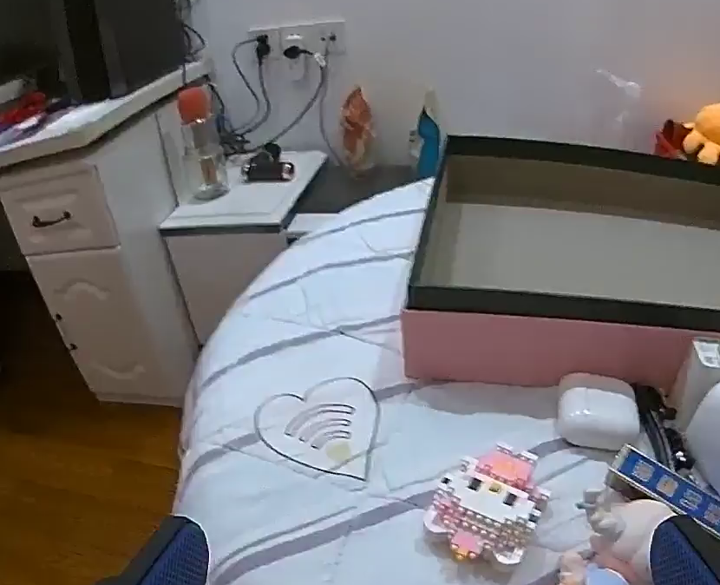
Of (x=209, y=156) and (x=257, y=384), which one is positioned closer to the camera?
(x=257, y=384)

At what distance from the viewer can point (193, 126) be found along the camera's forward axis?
1098 millimetres

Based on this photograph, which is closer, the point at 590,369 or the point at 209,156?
the point at 590,369

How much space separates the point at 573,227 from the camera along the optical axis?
1.344 feet

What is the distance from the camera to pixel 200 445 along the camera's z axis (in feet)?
0.877

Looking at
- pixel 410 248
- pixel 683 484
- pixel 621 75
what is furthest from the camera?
pixel 621 75

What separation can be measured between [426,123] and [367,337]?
3.032ft

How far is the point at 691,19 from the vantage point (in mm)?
968

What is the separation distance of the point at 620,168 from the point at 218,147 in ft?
3.182

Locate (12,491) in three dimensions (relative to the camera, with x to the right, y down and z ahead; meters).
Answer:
(-0.923, 0.469, 1.105)

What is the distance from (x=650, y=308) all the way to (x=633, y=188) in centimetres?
23.1

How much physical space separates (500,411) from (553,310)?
2.32 inches

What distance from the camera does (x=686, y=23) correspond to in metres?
0.977

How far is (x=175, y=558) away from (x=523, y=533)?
0.146 meters

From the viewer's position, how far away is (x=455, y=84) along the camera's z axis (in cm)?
121.7

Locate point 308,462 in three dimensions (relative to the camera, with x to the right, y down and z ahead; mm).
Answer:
(-26, 80, 246)

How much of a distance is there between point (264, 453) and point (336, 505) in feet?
0.159

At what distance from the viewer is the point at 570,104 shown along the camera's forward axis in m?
1.173

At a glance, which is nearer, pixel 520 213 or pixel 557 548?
pixel 557 548

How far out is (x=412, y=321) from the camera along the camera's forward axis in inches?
10.66

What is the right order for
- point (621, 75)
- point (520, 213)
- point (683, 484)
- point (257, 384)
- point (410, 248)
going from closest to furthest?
1. point (683, 484)
2. point (257, 384)
3. point (410, 248)
4. point (520, 213)
5. point (621, 75)

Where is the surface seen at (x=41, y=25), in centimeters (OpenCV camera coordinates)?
(-86.8, -74.0, 112.0)

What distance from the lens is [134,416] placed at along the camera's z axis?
50.63 inches
